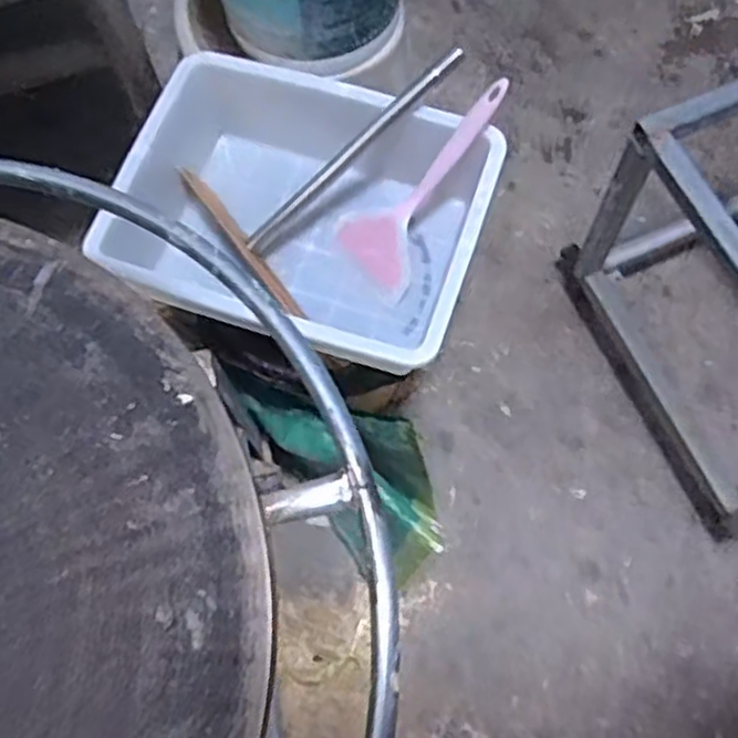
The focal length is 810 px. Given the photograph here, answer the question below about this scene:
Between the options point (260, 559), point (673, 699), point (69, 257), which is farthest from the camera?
point (673, 699)

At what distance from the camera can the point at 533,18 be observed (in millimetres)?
1356

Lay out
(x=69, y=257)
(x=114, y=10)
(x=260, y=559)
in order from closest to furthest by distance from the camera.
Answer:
(x=260, y=559) < (x=69, y=257) < (x=114, y=10)

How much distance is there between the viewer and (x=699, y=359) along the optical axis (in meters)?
1.107

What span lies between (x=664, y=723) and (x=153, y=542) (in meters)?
0.743

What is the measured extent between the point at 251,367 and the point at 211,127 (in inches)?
11.72

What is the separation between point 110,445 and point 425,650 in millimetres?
608

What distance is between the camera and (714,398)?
1.087m

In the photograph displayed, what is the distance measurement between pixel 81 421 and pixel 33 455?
3.5 cm

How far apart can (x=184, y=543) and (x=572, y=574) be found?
26.04 inches

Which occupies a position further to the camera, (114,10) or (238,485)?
(114,10)

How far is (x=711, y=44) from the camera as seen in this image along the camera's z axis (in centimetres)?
133.2

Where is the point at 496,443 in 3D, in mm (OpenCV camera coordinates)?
(171, 100, 1086)

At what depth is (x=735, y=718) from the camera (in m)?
0.957

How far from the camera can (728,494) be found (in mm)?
1005

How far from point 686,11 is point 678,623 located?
100.1 centimetres

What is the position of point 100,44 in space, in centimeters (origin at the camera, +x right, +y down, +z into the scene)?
(-30.2, -36.4, 90.7)

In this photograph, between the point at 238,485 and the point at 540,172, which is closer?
the point at 238,485

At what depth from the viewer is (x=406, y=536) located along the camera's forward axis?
35.27 inches

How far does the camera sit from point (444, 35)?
1383 mm

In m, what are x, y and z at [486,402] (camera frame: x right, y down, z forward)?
(0.161, 0.045, 1.106)

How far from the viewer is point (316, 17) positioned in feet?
2.750

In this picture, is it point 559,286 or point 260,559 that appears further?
point 559,286
